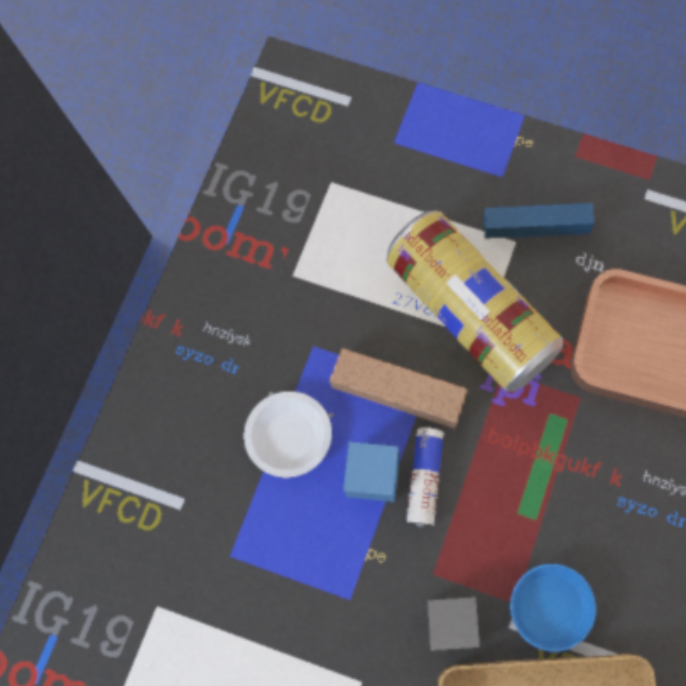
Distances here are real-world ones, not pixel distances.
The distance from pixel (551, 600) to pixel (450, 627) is 3.0 inches.
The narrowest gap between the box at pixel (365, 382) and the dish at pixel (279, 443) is 0.6 inches.
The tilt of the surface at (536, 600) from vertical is 90 deg.
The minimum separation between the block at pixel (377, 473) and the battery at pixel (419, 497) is 0.4 inches.
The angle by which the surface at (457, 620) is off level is 0 deg.
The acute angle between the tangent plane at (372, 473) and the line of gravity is 90 deg.
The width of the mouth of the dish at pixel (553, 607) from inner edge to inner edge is 2.1 inches.
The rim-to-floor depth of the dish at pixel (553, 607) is 0.5 inches.
